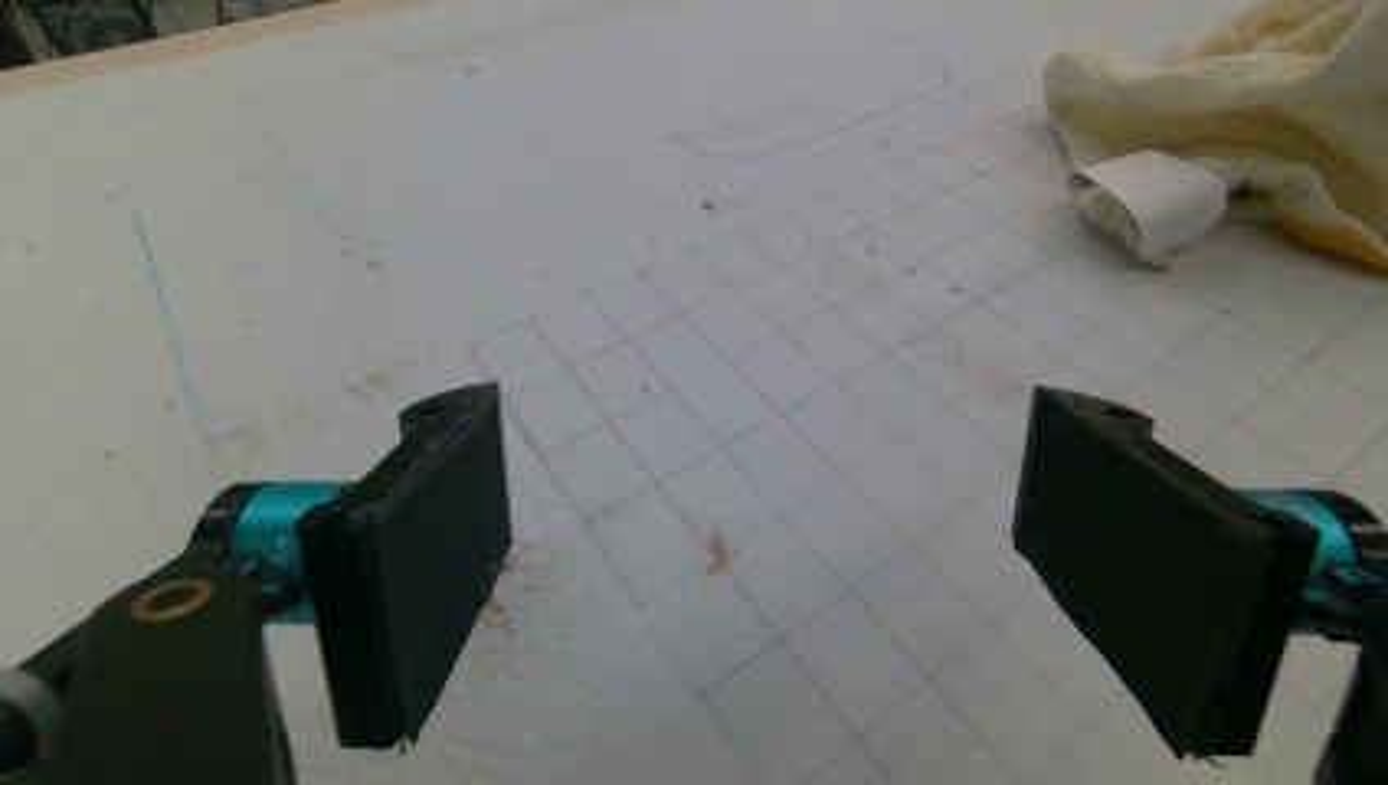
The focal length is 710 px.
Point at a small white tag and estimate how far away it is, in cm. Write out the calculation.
Position in the image: (1170, 191)
Edges: (1105, 220), (1206, 167)
Span in pixels = √((1206 - 1105)² + (220 - 167)²) = 114 px
Actual span ≈ 3.9 cm
Depth = focal length · actual span / span in pixels = 710 · 3.9 / 114 = 24.3 cm
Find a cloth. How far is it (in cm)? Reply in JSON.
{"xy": [1265, 99], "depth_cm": 22.9}
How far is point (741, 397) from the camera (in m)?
0.20
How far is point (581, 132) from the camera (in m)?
0.29
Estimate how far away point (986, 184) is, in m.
0.27
